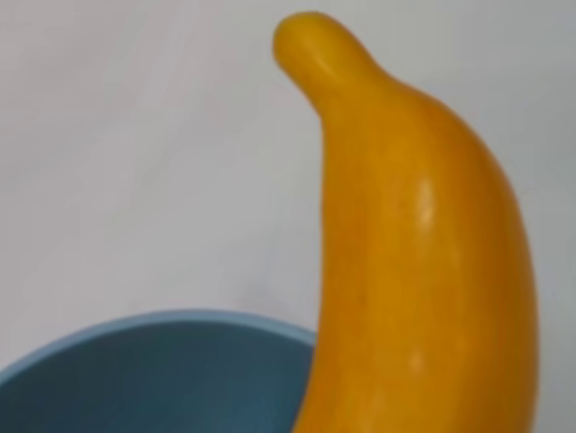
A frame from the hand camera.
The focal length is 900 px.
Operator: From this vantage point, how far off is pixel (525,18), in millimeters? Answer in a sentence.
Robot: Seen from the camera, pixel (525,18) lies at a depth of 393 mm.
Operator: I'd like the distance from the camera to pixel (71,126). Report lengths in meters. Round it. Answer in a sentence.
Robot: The distance between the lens and pixel (71,126) is 0.47 m.
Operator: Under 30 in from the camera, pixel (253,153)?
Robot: yes
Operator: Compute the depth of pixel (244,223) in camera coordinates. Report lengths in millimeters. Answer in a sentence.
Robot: The camera is separated from pixel (244,223) by 388 mm.
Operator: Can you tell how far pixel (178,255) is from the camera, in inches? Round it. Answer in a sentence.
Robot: The depth of pixel (178,255) is 15 in.
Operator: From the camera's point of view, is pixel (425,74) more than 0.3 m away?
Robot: yes
